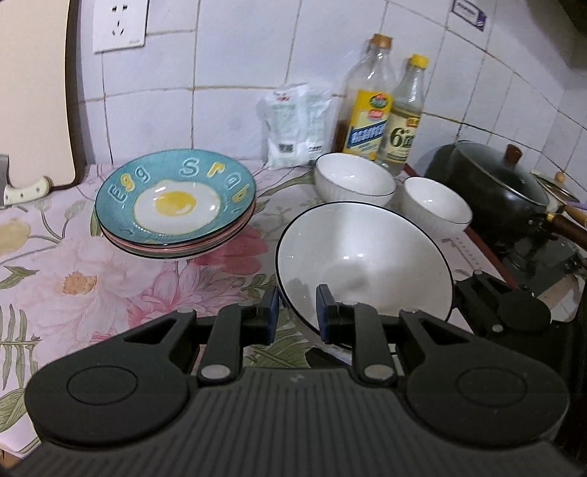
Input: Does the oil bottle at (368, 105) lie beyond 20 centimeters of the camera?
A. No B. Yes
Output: B.
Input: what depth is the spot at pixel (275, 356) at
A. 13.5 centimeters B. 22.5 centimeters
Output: B.
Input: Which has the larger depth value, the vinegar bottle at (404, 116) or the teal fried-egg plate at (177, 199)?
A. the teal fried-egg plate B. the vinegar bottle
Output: B.
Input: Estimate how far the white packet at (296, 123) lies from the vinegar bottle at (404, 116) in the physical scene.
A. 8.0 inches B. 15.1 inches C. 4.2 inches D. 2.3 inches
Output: A.
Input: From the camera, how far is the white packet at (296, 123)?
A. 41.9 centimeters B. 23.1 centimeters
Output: A.
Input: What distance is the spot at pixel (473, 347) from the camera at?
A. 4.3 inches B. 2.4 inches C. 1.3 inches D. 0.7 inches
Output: B.
